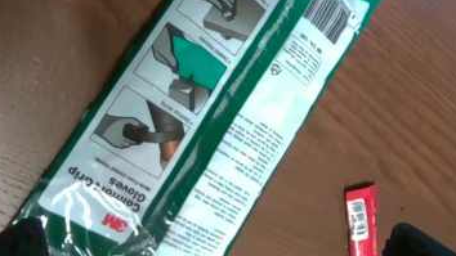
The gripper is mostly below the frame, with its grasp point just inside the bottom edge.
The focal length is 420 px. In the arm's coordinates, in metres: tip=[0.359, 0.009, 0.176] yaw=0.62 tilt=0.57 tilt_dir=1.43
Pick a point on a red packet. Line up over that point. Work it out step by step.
Red packet: pixel (360, 197)
Where the gripper would land: (101, 137)
Offset right in the image ≈ 0.204 m
Offset up in the image ≈ -0.061 m
Image right, in the arm's axes = (cos(yaw), sin(yaw)) = (cos(0.62), sin(0.62)) = (0.814, 0.581)
Image up, in the arm's axes = (-sin(yaw), cos(yaw)) = (-0.581, 0.814)
Move = offset right * image right + offset up * image up = 0.204 * (0.814, 0.581) + (-0.061) * (-0.581, 0.814) = (0.201, 0.069) m
Goal = tip + move = (0.359, 0.009) + (0.201, 0.069) = (0.560, 0.078) m
Distance to move = sqrt(0.201^2 + 0.069^2) = 0.213 m
Lined up to begin with (within 0.02 m)? 0.213 >= 0.02, so no
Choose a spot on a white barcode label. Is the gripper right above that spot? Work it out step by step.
White barcode label: pixel (360, 227)
Where the gripper would land: (101, 137)
Offset right in the image ≈ 0.203 m
Offset up in the image ≈ -0.085 m
Image right, in the arm's axes = (cos(yaw), sin(yaw)) = (cos(0.62), sin(0.62)) = (0.814, 0.581)
Image up, in the arm's axes = (-sin(yaw), cos(yaw)) = (-0.581, 0.814)
Move = offset right * image right + offset up * image up = 0.203 * (0.814, 0.581) + (-0.085) * (-0.581, 0.814) = (0.215, 0.049) m
Goal = tip + move = (0.359, 0.009) + (0.215, 0.049) = (0.574, 0.058) m
Distance to move = sqrt(0.215^2 + 0.049^2) = 0.221 m
Lined up (within 0.02 m)? 0.221 >= 0.02, so no
